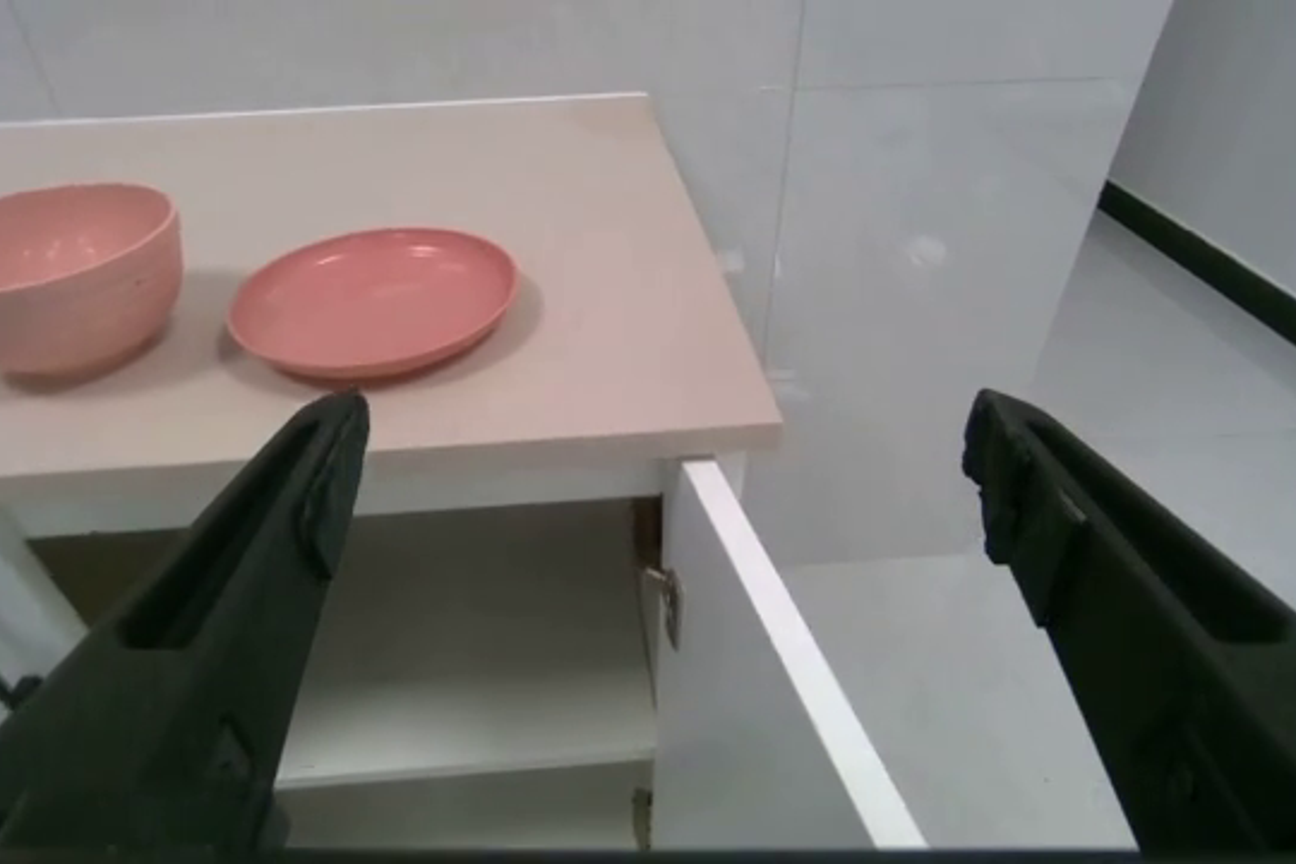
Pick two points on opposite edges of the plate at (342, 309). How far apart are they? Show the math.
Physical size ≈ 16.4 cm
Edges: (228, 317), (515, 298)
Size in the image = √((515 − 228)² + (317 − 298)²) = 288 px
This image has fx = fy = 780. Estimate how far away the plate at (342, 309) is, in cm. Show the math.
Depth = focal length × physical size / size in the image = 780 × 16.4 / 288 = 44.4 cm
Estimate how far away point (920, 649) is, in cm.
113.5
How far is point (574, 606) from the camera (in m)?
0.73
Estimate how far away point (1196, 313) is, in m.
1.69
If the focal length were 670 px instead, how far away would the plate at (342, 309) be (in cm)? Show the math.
Depth = focal length × physical size / size in the image = 670 × 16.4 / 288 = 38.2 cm
